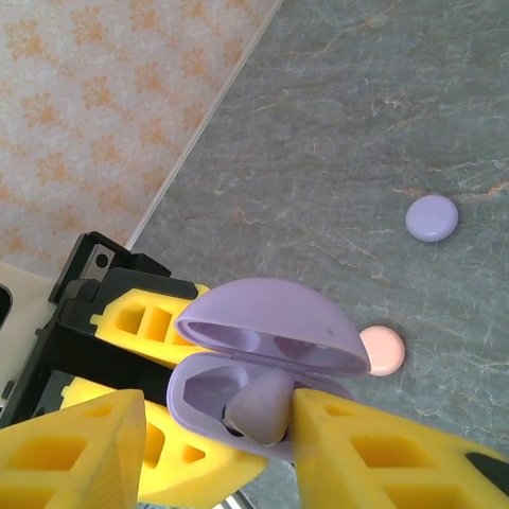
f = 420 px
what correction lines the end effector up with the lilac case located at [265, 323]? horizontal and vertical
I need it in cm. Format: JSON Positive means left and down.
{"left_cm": -1.1, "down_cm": -1.7}
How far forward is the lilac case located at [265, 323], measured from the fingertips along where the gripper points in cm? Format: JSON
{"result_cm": 0.8}
